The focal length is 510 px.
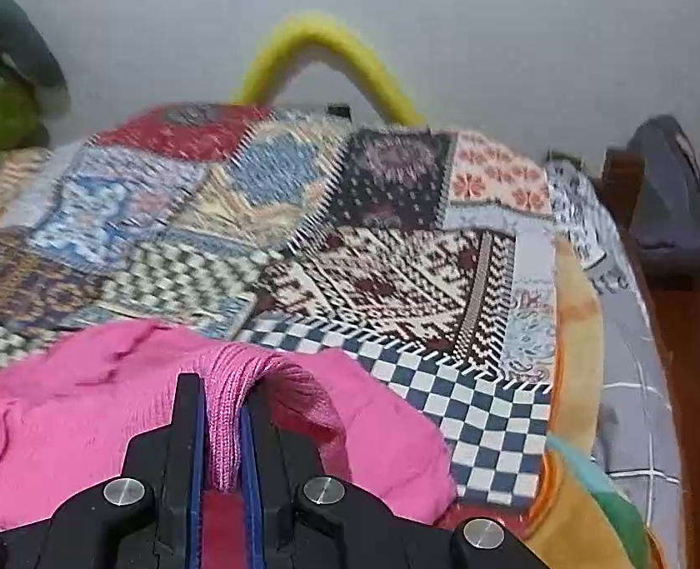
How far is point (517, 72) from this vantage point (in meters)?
1.294

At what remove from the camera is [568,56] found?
123.7cm

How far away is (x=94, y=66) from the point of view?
1.409 metres

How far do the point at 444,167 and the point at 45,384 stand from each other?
0.510 metres

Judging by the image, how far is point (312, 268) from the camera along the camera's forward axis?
47.7cm

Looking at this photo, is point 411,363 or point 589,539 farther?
point 411,363

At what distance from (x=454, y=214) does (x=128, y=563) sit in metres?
0.550

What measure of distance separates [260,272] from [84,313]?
20.4 centimetres

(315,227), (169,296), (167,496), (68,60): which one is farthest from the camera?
(68,60)

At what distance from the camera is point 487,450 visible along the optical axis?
31.5cm

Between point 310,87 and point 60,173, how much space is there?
0.884 m

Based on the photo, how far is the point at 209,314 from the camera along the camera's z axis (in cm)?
42.5

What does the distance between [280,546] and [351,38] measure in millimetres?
1403

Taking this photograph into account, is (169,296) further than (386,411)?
Yes

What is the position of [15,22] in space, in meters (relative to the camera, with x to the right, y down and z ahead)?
(-0.974, -0.823, 1.176)

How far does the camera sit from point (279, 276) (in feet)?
1.504

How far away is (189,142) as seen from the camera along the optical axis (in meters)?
0.705

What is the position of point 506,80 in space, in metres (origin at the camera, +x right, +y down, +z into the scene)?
(0.463, -0.548, 1.315)

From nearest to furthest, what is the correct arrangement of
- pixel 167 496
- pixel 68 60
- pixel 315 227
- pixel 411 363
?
pixel 167 496 < pixel 411 363 < pixel 315 227 < pixel 68 60

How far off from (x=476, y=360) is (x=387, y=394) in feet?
0.264

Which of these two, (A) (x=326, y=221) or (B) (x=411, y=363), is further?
(A) (x=326, y=221)

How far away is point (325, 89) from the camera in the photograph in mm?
1393

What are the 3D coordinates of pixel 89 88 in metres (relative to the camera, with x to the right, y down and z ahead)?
(-0.840, -0.665, 1.466)
